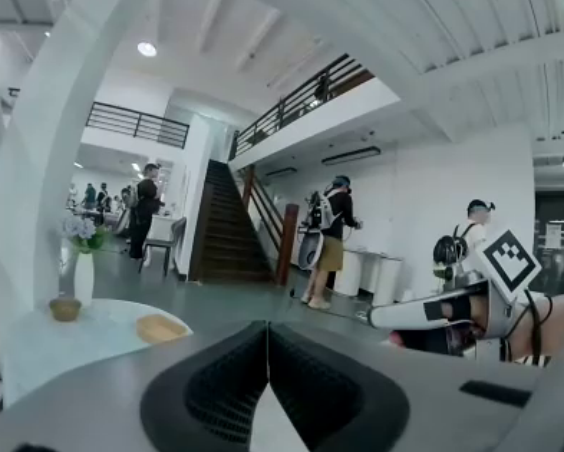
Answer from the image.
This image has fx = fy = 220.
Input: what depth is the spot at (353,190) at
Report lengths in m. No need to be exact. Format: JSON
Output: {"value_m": 3.78}
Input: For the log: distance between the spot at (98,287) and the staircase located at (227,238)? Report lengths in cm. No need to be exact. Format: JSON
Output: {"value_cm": 208}
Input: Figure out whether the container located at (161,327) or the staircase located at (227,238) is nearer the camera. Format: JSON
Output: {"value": "container"}
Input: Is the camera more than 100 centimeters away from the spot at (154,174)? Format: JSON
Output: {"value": true}
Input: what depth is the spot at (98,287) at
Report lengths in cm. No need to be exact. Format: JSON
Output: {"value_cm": 169}
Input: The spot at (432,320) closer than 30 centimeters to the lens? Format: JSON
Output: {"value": true}
